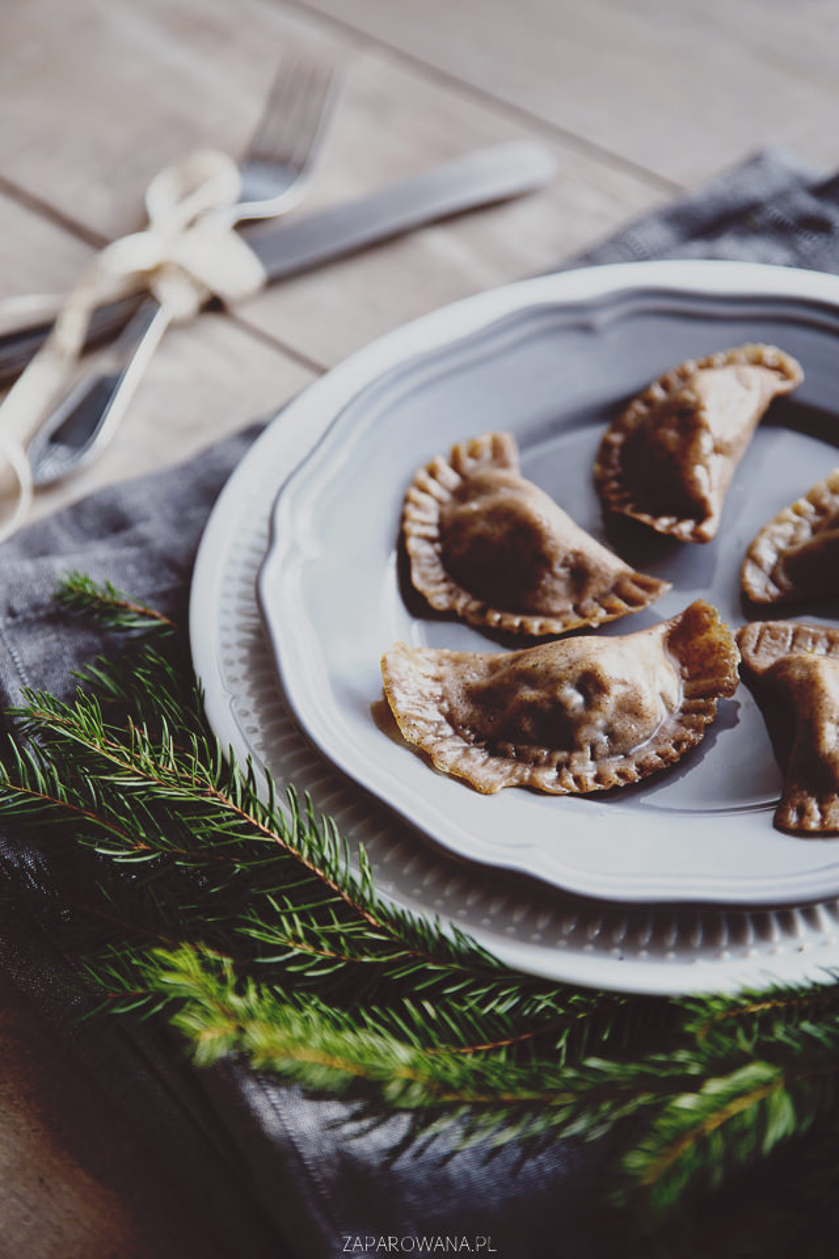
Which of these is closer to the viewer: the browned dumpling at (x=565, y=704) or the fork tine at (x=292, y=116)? the browned dumpling
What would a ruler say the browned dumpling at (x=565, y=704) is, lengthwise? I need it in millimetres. 78 mm
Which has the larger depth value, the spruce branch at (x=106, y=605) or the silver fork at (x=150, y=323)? the silver fork
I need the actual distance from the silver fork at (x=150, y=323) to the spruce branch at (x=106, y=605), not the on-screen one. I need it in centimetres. 11.1 cm
